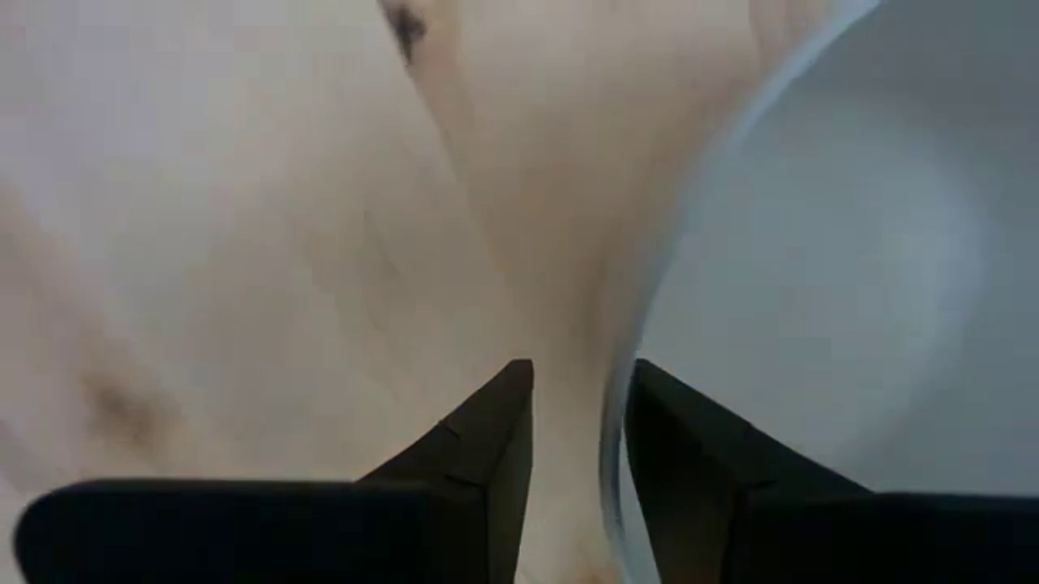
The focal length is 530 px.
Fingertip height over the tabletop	4.4 cm
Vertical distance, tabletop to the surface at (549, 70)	0.0 cm
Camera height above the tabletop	13.9 cm
